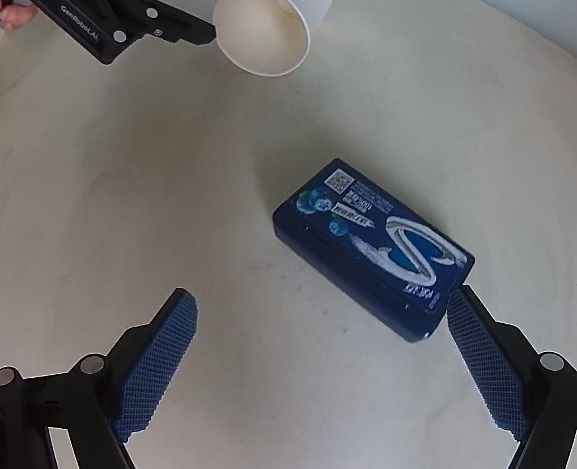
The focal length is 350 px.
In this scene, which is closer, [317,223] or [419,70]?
[317,223]

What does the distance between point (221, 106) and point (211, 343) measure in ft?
0.506

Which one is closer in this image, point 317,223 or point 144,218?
point 317,223

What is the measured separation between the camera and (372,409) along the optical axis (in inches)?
5.77

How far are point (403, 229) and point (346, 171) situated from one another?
4.3 cm

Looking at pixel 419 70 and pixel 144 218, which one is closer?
pixel 144 218

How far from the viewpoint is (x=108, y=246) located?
188 millimetres

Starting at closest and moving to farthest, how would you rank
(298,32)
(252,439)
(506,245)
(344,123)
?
(252,439)
(506,245)
(344,123)
(298,32)

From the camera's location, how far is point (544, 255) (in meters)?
0.168

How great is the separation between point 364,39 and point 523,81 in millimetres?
146

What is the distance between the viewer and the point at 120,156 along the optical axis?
214 mm

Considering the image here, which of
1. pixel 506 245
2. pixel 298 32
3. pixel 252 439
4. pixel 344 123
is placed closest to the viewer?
pixel 252 439

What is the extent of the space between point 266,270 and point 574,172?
0.230 meters

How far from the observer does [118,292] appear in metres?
0.177

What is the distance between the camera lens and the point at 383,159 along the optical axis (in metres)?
0.200

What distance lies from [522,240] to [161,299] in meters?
0.209

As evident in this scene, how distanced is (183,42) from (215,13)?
3.07 inches

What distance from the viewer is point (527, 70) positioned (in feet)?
0.758

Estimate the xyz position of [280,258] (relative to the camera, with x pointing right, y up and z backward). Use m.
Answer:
(-0.004, -0.013, -0.180)

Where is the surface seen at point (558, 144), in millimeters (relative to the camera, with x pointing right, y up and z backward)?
(205, 64, -199)

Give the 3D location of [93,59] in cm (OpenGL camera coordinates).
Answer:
(-19.5, 16.2, -26.6)

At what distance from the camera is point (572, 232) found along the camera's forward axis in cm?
17.1

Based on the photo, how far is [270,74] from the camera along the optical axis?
23.1 cm
